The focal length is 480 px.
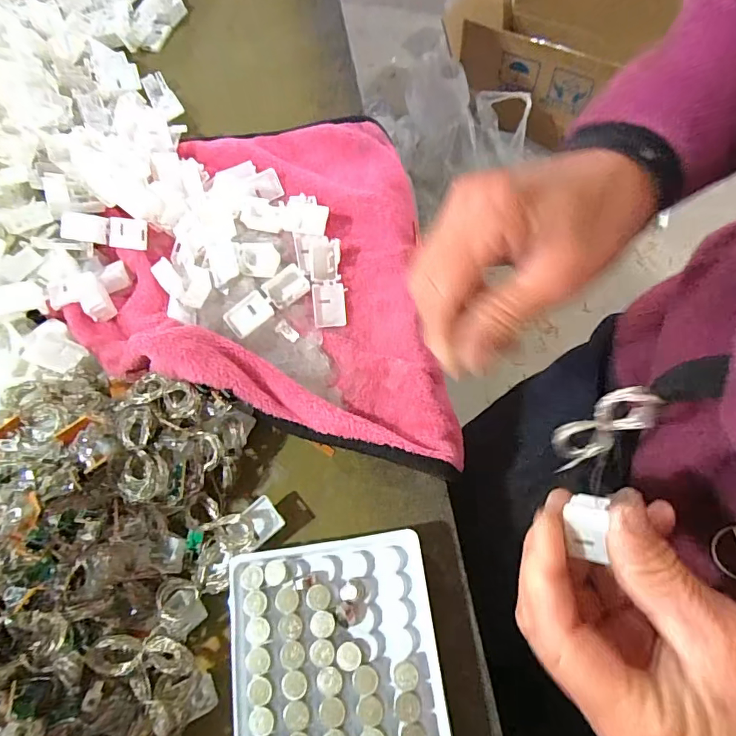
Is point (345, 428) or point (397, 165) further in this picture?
point (397, 165)

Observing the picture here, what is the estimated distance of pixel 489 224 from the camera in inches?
8.18

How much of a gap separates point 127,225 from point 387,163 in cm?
18.1

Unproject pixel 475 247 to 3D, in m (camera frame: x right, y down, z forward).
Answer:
(0.048, -0.054, 0.212)

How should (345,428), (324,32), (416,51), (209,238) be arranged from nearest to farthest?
1. (345,428)
2. (209,238)
3. (324,32)
4. (416,51)

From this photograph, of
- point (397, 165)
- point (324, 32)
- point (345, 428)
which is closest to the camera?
point (345, 428)

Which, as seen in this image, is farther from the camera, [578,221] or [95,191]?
[95,191]

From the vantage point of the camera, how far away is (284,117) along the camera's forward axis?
1.200ft

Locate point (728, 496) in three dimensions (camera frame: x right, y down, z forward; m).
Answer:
(0.200, 0.071, 0.264)

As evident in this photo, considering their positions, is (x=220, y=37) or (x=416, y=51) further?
(x=416, y=51)

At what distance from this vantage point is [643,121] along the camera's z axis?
219mm

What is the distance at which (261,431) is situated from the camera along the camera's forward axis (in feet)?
0.917

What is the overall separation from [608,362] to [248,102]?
343 mm

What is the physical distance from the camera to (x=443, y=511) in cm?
25.2

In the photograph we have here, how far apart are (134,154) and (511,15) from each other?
3.591 ft

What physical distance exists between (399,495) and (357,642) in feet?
0.240

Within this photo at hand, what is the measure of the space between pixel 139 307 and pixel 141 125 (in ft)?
0.455

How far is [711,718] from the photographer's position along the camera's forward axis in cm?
16.3

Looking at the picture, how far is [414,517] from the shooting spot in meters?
0.252

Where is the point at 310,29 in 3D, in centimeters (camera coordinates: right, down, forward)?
(-4.9, -28.5, 40.0)

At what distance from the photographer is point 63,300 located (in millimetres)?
281

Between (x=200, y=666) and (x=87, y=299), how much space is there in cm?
21.3

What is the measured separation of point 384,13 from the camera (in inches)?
54.79
